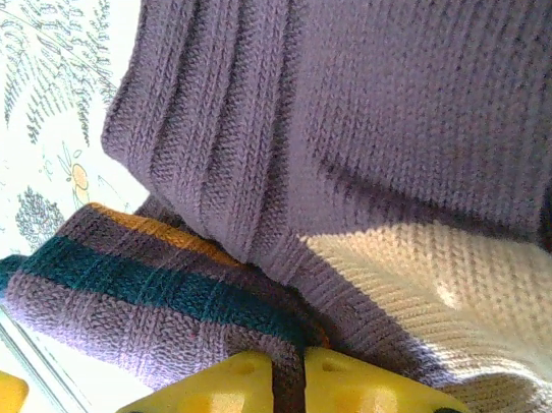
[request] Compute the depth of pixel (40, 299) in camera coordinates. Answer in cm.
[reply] 9.0 cm
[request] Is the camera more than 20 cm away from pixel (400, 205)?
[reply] No
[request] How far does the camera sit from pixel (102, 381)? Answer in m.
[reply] 0.204 m
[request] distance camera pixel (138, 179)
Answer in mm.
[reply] 96 mm
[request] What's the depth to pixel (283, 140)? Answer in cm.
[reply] 7.9 cm
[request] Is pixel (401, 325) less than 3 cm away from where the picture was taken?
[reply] No
